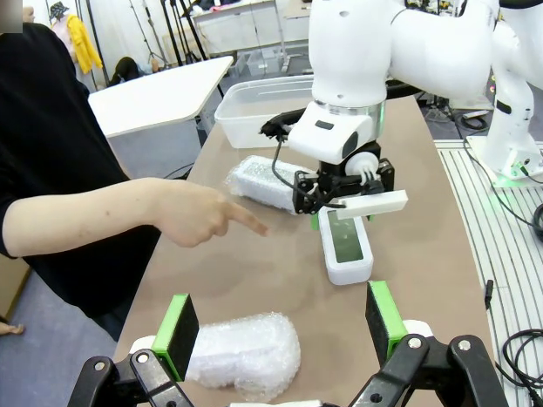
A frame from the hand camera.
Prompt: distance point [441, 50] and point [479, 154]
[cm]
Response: Around 70.2 centimetres.

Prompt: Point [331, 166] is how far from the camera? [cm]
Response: Around 37.6 centimetres.

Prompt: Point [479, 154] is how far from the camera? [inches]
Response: Around 31.3 inches.

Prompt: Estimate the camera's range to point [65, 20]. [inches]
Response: Around 116.2 inches.

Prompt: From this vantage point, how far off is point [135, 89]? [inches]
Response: Around 53.6 inches.

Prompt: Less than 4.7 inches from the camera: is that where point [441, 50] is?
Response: No.

